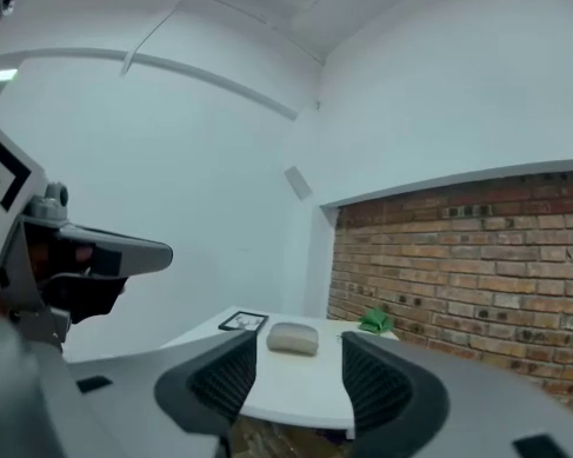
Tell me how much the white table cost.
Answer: Can't tell from the photo.
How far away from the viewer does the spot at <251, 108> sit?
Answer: 115.0cm
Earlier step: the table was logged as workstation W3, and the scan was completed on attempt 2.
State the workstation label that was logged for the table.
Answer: Workstation W3
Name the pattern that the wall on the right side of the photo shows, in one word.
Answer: Brick
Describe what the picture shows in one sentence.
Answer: A robot gripper's dark ridged fingers point toward a white table holding a pale rounded object, a dark-framed flat item and a crumpled green item, in a room with white and brick walls.
